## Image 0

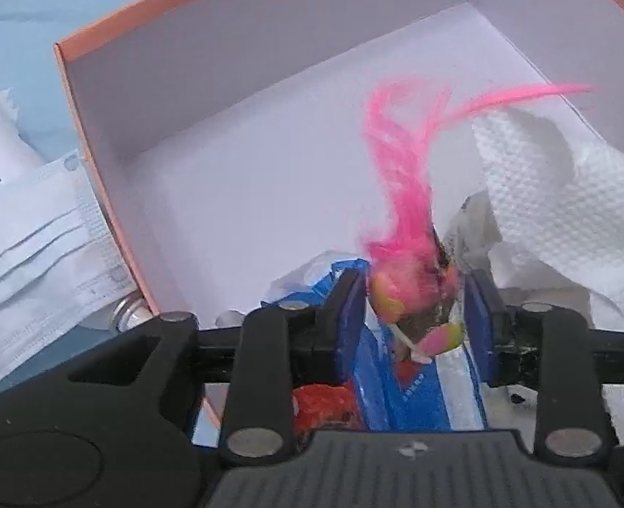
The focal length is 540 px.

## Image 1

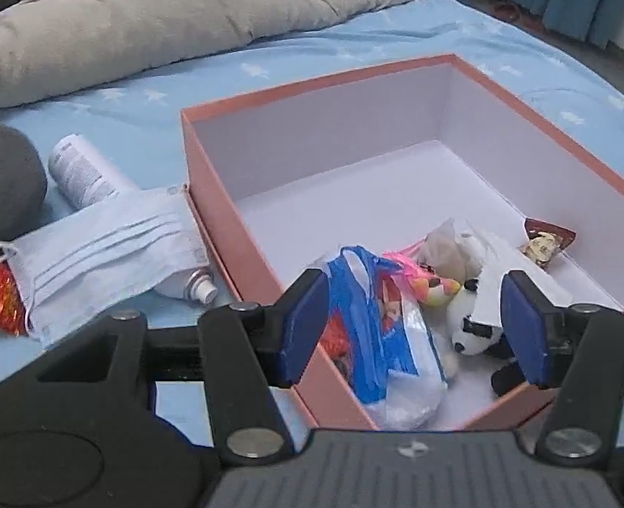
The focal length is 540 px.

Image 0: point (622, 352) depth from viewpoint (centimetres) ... 9
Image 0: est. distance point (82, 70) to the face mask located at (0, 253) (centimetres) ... 11
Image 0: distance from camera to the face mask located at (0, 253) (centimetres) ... 26
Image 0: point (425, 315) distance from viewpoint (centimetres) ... 14
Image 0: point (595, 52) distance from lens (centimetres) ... 30
